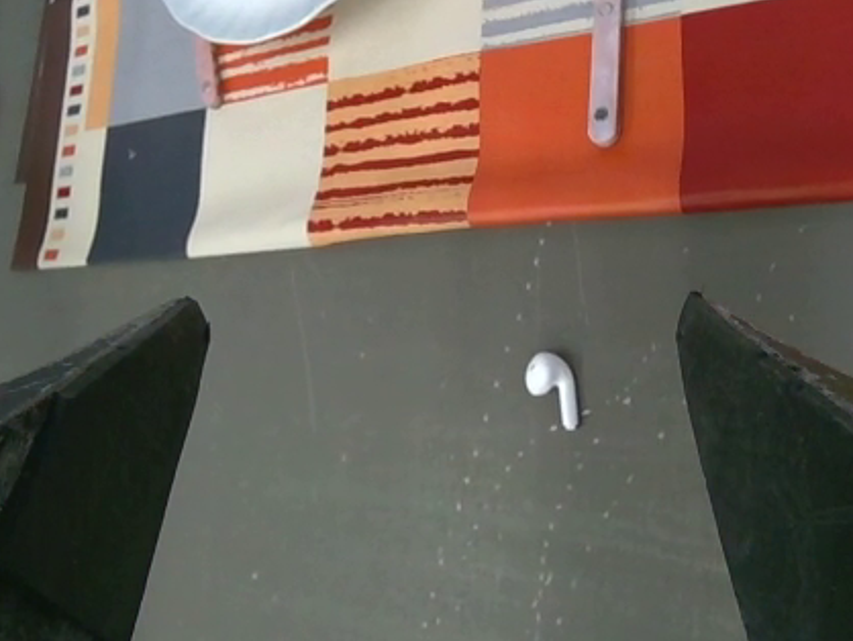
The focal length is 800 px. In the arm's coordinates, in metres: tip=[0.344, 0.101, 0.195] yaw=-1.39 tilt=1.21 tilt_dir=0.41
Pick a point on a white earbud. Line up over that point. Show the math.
White earbud: pixel (549, 372)
Going straight down, the gripper lands at: (692, 375)
Gap right in the image ≈ -0.054 m
Gap up in the image ≈ 0.003 m
Image right, in the arm's axes = (cos(yaw), sin(yaw)) = (cos(-1.39), sin(-1.39)) = (0.180, -0.984)
Image up, in the arm's axes = (-sin(yaw), cos(yaw)) = (0.984, 0.180)
Move = gap right × image right + gap up × image up = -0.054 × (0.180, -0.984) + 0.003 × (0.984, 0.180) = (-0.007, 0.054) m
Goal = tip + move = (0.344, 0.101) + (-0.007, 0.054) = (0.337, 0.155) m
Distance to move = √((-0.007)² + 0.054²) = 0.054 m
Lined up before the move (within 0.02 m)? 0.054 ≥ 0.02, so no
